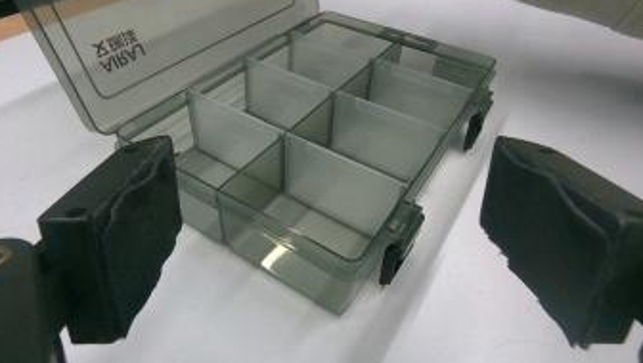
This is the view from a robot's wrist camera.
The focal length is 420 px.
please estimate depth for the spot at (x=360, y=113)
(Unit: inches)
It's roughly 9.0 in from the lens.
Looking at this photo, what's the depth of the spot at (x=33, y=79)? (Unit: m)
Approximately 0.292 m.
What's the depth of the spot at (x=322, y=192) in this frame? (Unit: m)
The spot at (x=322, y=192) sits about 0.208 m away.
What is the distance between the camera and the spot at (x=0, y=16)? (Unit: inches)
The camera is 55.7 in from the spot at (x=0, y=16).
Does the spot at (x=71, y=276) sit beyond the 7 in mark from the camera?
No.
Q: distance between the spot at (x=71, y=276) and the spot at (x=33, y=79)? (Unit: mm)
They're about 293 mm apart.
